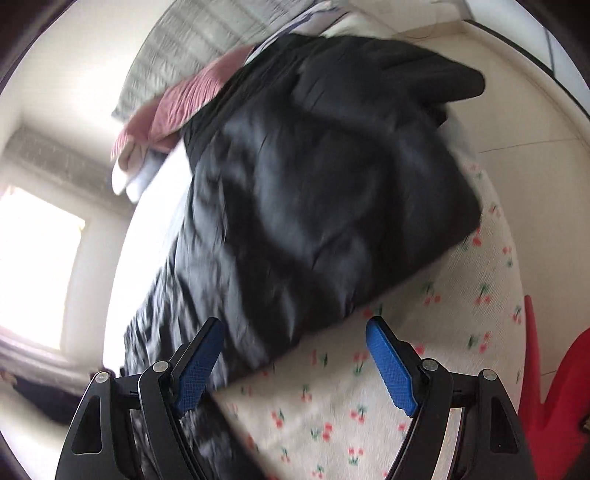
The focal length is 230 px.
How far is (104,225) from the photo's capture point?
176.9 cm

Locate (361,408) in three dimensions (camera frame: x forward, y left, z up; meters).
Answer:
(0.096, -0.035, -0.080)

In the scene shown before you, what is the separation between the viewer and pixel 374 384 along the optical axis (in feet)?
0.32

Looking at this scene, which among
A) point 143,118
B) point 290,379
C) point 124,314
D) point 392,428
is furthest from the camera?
point 143,118

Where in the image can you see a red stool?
(553, 384)

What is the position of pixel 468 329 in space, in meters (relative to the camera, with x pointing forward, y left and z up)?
(0.079, -0.080, -0.034)

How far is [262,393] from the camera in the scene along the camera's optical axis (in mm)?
141

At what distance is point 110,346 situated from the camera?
2.345ft

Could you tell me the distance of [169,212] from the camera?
1.549ft

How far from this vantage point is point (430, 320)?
93 mm

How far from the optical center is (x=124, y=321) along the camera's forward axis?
1.794ft

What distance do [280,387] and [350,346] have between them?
58 mm

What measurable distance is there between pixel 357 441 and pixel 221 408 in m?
0.13

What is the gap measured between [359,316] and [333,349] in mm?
25

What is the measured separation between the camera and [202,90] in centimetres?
74.2

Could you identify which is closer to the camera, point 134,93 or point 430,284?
point 430,284

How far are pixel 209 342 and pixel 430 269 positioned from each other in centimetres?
11.5

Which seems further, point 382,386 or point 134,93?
point 134,93
